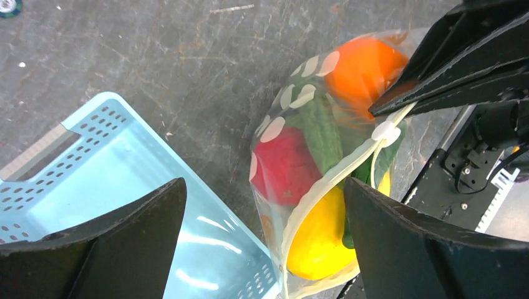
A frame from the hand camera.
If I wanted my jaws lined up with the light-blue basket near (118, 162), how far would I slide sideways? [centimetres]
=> left 20.4 centimetres
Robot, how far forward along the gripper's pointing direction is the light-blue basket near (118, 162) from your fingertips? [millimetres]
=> 142 millimetres
